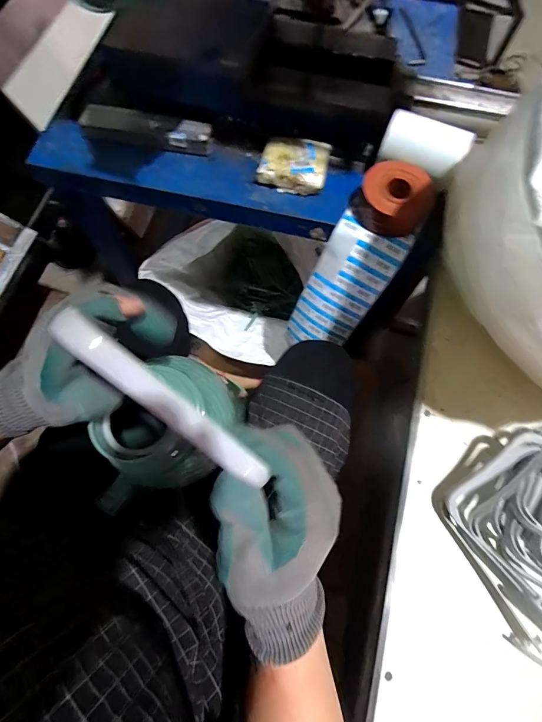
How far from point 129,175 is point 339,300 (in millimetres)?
391

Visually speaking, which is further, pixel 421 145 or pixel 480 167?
pixel 421 145

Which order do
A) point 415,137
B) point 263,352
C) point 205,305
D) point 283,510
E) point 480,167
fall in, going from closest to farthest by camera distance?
point 283,510
point 480,167
point 415,137
point 263,352
point 205,305

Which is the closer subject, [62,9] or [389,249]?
[389,249]

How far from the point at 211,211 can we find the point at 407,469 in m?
0.481

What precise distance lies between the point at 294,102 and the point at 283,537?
0.603 meters

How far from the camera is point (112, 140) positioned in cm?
56.5

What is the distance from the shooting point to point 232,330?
89.9 cm

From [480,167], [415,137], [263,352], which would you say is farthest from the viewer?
[263,352]

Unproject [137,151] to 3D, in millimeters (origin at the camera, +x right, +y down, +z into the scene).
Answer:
(-210, -331, 568)

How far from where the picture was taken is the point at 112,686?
0.726 feet

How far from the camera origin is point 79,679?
0.696ft

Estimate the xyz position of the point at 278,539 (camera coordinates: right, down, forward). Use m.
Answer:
(0.005, 0.101, 0.205)

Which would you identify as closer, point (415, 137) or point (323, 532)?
point (323, 532)

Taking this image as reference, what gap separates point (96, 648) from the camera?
0.767 ft

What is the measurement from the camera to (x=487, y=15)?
1.592m

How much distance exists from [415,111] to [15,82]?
97.2 cm

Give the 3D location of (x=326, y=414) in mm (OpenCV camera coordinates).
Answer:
(72, 70, 475)

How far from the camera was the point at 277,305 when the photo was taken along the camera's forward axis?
1021 millimetres

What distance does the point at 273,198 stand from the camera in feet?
1.840

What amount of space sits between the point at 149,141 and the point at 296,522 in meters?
0.602

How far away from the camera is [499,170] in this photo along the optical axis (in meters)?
0.365

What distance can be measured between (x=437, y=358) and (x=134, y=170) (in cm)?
55.8
